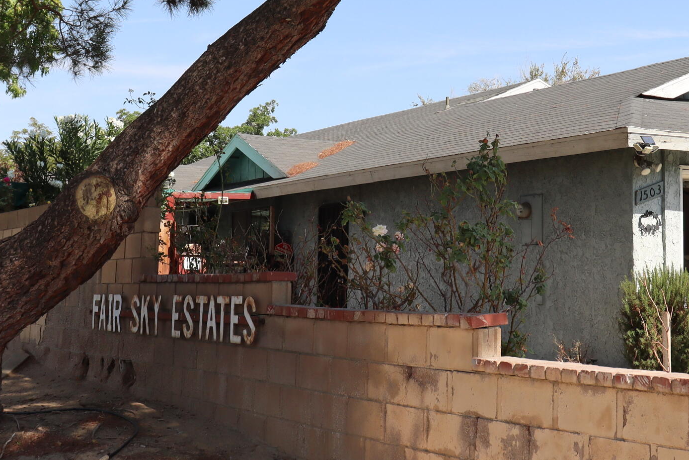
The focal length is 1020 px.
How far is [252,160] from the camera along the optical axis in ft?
65.7

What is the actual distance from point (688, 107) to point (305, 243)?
279 inches

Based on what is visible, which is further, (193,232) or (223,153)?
(223,153)

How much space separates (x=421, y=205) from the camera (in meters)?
14.6

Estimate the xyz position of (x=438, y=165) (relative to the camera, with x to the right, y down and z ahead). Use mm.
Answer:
(1227, -833, 13213)

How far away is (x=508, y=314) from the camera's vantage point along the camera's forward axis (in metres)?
6.73

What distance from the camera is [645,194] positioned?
11.5 meters

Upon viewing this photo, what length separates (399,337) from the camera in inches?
249

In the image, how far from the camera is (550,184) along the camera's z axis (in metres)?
12.7

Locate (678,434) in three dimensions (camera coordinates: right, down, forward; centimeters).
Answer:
(153, 94, 468)

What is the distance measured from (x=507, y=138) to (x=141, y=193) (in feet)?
24.0

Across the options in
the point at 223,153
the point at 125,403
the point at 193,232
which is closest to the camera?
the point at 125,403

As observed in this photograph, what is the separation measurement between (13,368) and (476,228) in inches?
262

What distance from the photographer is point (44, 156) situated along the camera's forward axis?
13.0 metres

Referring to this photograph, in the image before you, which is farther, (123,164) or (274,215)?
(274,215)

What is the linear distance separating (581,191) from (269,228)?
246 inches

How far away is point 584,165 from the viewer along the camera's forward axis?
1223 cm

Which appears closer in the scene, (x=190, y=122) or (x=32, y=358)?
(x=190, y=122)

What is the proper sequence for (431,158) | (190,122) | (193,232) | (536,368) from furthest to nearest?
(431,158), (193,232), (190,122), (536,368)

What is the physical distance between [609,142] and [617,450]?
6.67 meters

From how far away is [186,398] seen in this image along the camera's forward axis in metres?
8.82

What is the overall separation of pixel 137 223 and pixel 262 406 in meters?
2.93

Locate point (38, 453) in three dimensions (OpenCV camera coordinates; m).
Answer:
(-2.09, 1.52, 7.48)
